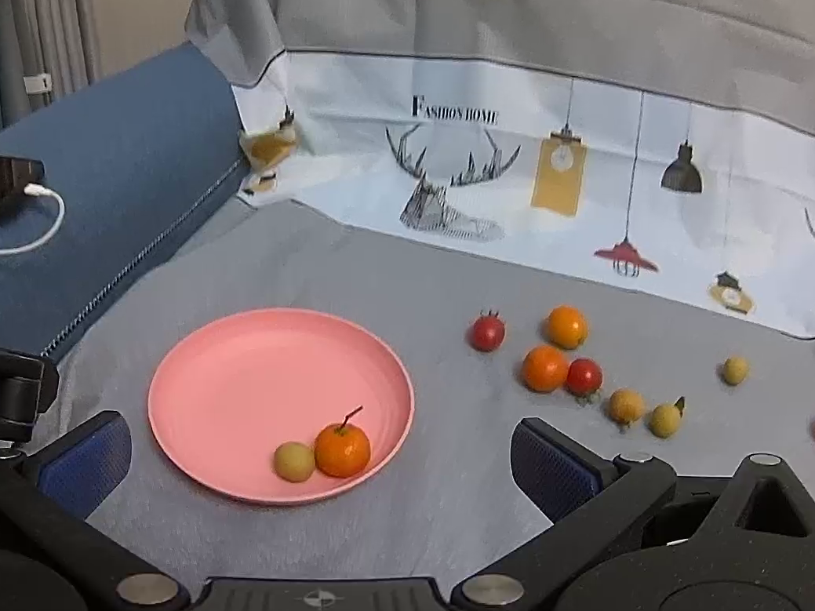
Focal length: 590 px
The stemmed orange fruit located at (x=343, y=449) and the pink plate located at (x=249, y=376) differ in depth, and the closer of them is the stemmed orange fruit.
The distance between the lens and the small yellow-green fruit located at (x=294, y=460) is 15.3 inches.
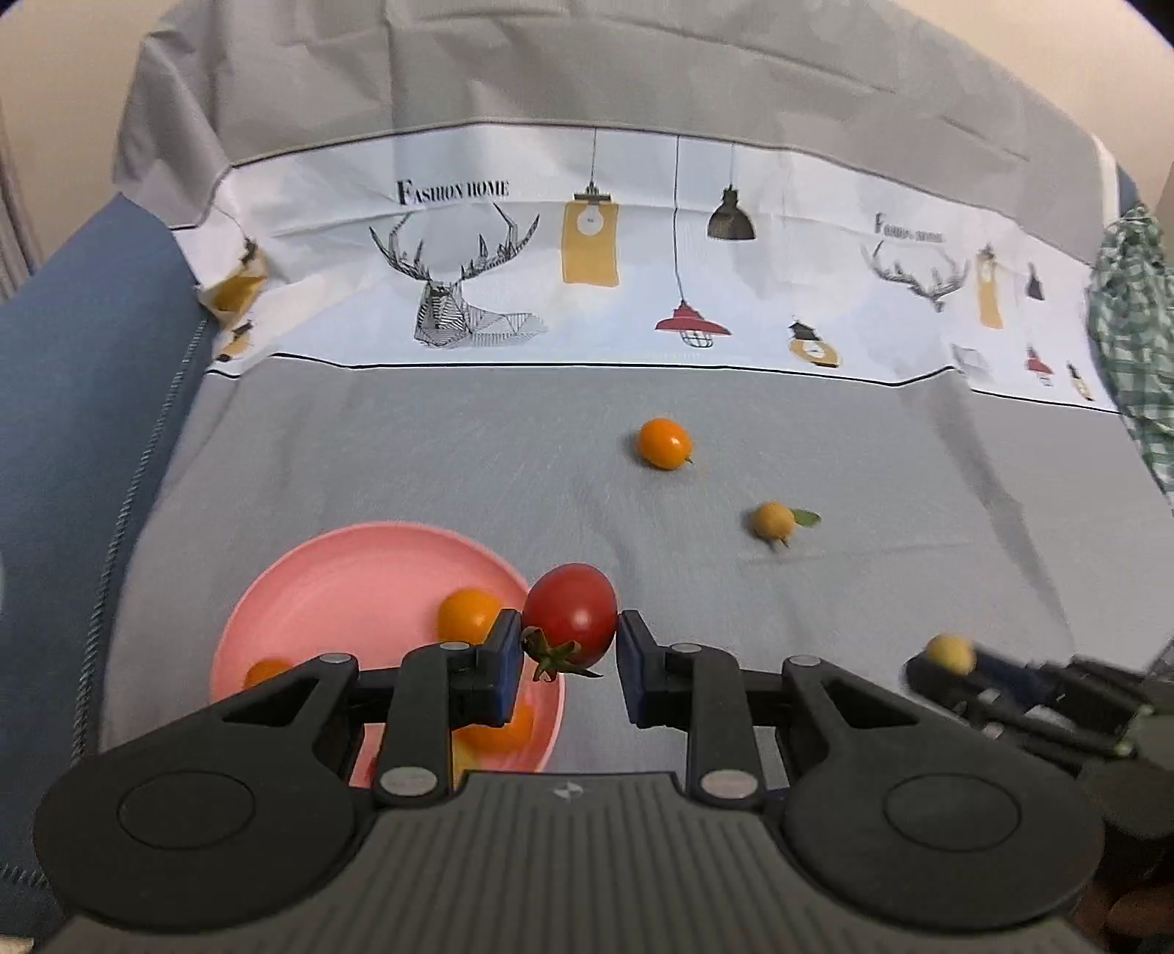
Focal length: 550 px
The pink plate located at (x=317, y=587) and the red tomato located at (x=571, y=615) differ in depth, and the closer of them is the red tomato.
The distance between the lens and the smaller yellow-brown fruit located at (x=773, y=519) is 14.5 inches.
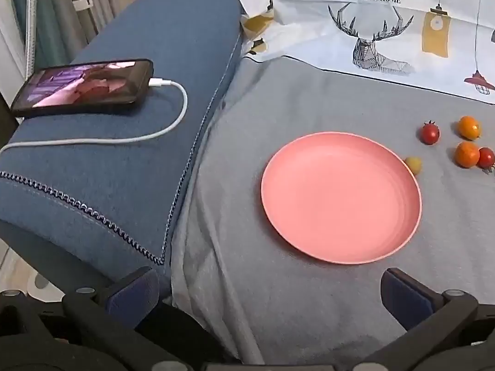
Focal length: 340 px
The empty pink plate located at (x=341, y=198) and the printed white cloth strip located at (x=442, y=28) differ in depth, and the closer of them is the empty pink plate.
The distance between the lens and the blue cushion located at (x=114, y=179) is 11.1 inches.
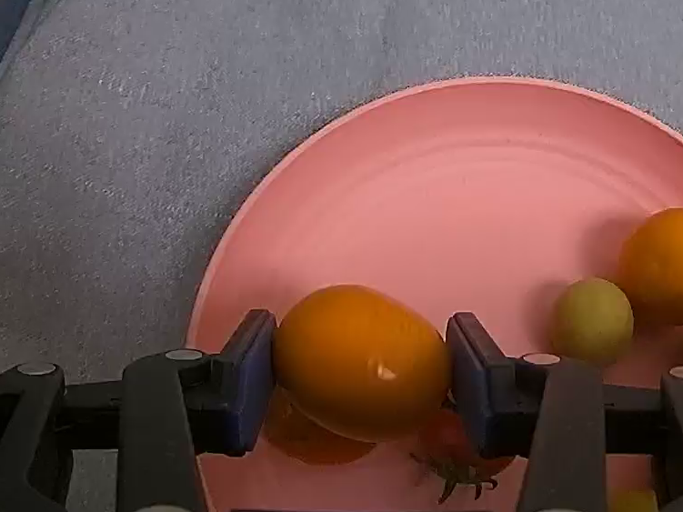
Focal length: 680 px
The smooth oval orange fruit located at (x=361, y=360) and the round pink plastic plate located at (x=475, y=155) differ in depth, and the closer of them is the smooth oval orange fruit.
